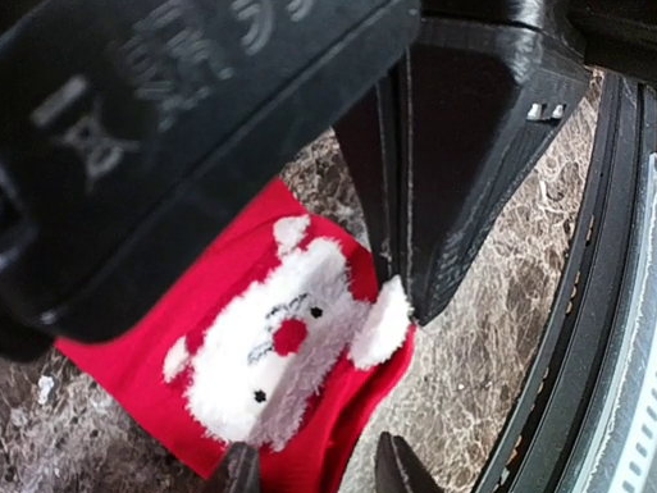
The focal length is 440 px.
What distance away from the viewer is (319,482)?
89 millimetres

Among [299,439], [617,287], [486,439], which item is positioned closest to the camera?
[299,439]

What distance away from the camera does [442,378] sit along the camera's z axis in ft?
0.47

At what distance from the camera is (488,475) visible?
143 mm

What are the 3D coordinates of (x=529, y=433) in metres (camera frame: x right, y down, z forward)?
(0.082, 0.076, 0.156)

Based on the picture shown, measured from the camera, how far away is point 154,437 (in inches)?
4.03

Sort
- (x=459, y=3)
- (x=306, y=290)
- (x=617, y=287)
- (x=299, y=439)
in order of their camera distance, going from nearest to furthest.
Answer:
1. (x=459, y=3)
2. (x=299, y=439)
3. (x=306, y=290)
4. (x=617, y=287)

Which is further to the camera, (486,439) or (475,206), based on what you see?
(486,439)

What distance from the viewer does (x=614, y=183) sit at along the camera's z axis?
21.8 cm

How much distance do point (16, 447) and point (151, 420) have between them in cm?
4.1

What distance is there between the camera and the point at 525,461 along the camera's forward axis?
15.2 cm

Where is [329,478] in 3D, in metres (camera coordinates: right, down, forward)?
(0.001, 0.053, 0.091)

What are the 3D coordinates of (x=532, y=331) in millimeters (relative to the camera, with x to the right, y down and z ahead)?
(84, 35, 166)

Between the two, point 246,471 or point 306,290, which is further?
point 306,290

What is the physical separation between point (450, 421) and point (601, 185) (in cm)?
16.0

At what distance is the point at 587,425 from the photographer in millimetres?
168

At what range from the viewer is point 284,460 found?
0.10 m

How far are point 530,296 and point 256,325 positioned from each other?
11.5cm

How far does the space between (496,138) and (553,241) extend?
0.14 metres

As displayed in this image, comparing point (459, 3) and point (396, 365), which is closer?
point (459, 3)

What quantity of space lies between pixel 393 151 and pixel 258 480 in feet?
0.25

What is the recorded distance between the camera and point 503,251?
0.17 m
